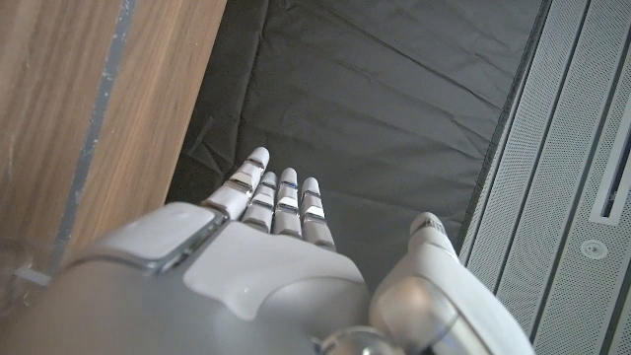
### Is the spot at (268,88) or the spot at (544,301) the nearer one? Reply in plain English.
The spot at (268,88).

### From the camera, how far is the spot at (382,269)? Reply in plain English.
I'd estimate 749 mm.

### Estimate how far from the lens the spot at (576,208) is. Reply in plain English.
1050 mm or so.

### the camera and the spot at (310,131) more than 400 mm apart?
Yes

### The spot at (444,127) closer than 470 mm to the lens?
No

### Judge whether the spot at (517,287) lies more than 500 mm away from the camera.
Yes

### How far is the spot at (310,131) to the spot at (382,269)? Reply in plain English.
Approximately 490 mm.

